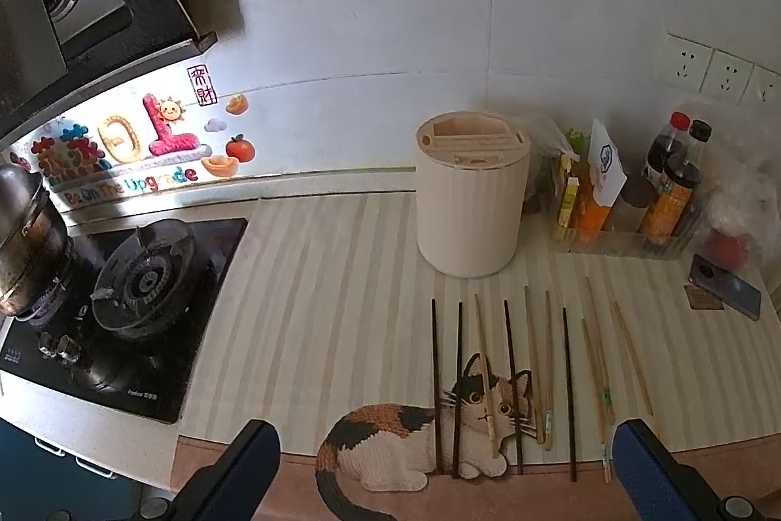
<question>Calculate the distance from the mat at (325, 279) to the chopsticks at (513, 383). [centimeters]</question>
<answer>29.9 cm</answer>
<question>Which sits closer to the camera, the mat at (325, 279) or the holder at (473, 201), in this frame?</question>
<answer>the holder</answer>
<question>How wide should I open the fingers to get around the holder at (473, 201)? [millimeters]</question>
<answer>132 mm</answer>
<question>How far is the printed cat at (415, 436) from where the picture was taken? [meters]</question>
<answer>0.434 m</answer>
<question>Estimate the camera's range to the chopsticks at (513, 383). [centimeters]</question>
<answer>47.0 cm</answer>
